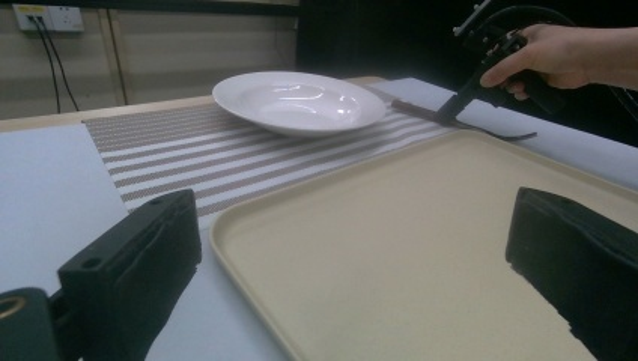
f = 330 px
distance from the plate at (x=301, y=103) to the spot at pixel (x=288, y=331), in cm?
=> 34.9
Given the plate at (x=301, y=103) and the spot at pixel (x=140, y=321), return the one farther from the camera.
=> plate at (x=301, y=103)
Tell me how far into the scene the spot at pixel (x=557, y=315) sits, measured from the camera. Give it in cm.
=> 20.1
